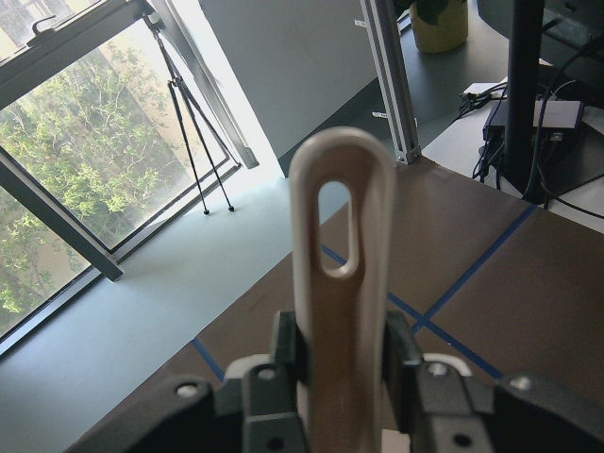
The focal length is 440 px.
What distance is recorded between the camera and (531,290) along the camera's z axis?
537 mm

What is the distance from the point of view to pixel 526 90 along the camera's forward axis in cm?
61.9

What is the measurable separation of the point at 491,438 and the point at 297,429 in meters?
0.034

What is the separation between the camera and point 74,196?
197.0 cm

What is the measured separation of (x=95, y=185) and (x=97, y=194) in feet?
0.164

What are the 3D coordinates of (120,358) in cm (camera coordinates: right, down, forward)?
(-76.4, 53.7, 177.8)

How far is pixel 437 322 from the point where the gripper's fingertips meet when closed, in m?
0.427

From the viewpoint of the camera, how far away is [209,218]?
85.42 inches

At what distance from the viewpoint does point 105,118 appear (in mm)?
1864

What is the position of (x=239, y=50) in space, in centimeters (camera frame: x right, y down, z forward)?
(-27.4, -67.9, 171.2)

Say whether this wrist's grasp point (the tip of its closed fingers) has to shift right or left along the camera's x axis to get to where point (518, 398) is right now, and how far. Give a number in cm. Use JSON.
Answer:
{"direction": "right", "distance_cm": 3.5}

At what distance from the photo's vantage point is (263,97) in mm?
1883

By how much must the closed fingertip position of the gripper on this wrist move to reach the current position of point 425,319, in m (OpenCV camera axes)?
(0.135, 0.081, 0.400)

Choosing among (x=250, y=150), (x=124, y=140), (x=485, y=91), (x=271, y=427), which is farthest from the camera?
(x=250, y=150)

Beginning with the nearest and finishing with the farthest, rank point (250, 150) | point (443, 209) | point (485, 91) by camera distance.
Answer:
point (443, 209) < point (485, 91) < point (250, 150)

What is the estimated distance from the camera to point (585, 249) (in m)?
0.546

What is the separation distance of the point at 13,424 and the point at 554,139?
210.6cm

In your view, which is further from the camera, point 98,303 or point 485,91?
point 98,303

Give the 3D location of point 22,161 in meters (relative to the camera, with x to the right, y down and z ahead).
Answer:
(-1.159, -0.255, 1.771)

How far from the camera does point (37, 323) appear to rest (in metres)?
2.078

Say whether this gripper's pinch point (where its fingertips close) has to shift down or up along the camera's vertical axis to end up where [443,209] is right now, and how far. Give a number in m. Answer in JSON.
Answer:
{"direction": "up", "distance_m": 0.061}

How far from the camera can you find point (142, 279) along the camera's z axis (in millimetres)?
2042

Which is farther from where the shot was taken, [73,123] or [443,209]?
[73,123]

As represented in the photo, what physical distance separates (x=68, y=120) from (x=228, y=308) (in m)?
1.505

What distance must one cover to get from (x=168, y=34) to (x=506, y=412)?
6.295 ft

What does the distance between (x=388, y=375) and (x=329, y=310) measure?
28mm

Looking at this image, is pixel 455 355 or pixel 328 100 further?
pixel 328 100
